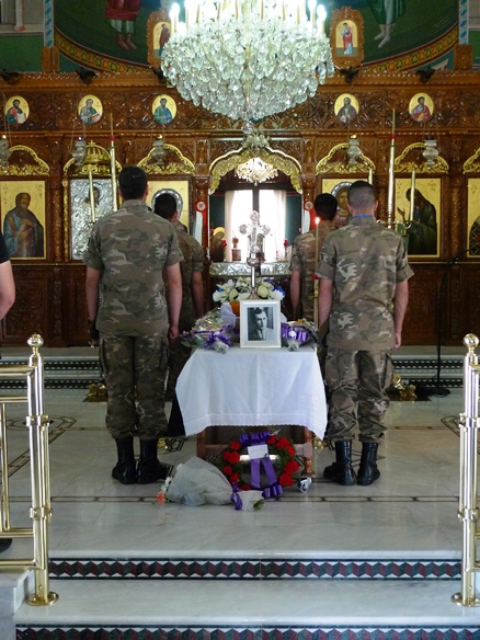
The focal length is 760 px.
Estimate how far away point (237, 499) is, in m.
3.857
